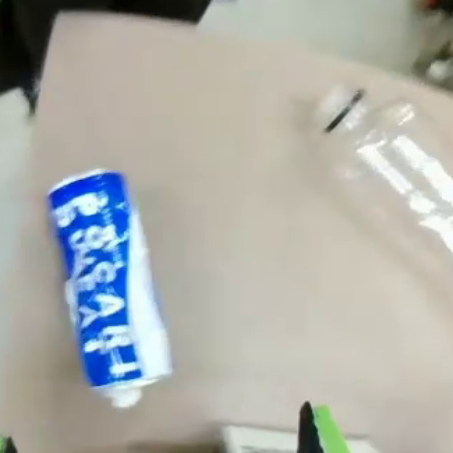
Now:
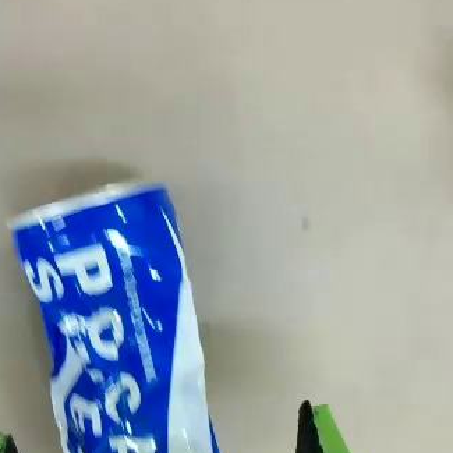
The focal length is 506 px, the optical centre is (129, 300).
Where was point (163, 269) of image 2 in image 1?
[123, 204]
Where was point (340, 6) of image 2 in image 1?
[223, 86]
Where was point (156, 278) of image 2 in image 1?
[120, 207]
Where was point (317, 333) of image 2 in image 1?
[223, 268]
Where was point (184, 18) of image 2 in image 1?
[136, 102]
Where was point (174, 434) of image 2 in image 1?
[132, 291]
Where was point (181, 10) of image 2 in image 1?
[134, 97]
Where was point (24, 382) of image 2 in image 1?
[51, 299]
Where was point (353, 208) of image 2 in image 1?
[237, 195]
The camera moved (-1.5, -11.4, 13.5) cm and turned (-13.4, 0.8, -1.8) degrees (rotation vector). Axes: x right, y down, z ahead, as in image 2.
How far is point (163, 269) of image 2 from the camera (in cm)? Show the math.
Same point in image 1: (123, 204)
Lens distortion: small
Corrected for the turn = (123, 204) rotated by (13.4, -0.8, 1.8) degrees = (120, 73)
Disparity in y = 73 − 269 = -196 px
Pixels from centre = 73 − 300 = -227 px
Depth = (focal length × move down − pixels from centre × move ahead) / disparity = (506 × (-11.4) − (-227) × 13.5) / (-196) = (-5768.4 − (-3064.5)) / (-196) = -2703.9 / (-196) = 13.8 cm
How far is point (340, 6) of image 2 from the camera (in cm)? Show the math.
Same point in image 1: (223, 86)
Lens distortion: too large to triangulate
Depth by eye ≈ 17.2 cm
